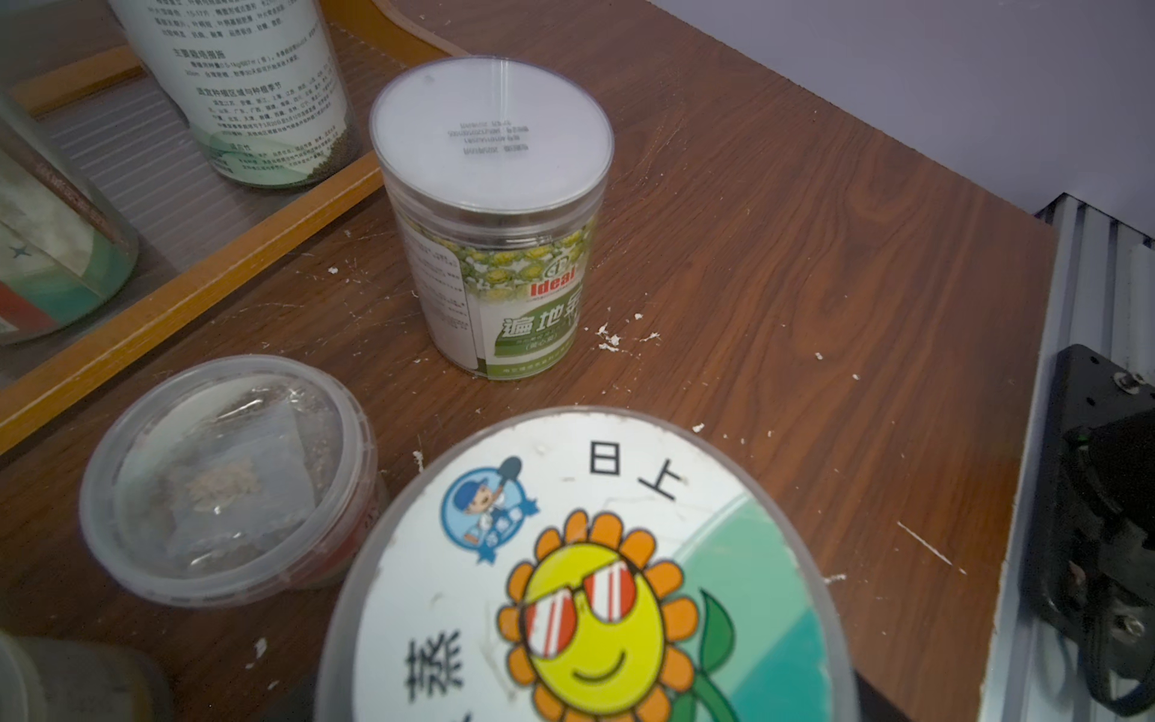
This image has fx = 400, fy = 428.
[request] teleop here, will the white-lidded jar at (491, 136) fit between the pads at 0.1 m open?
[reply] yes
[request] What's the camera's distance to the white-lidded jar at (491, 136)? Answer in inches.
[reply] 6 in
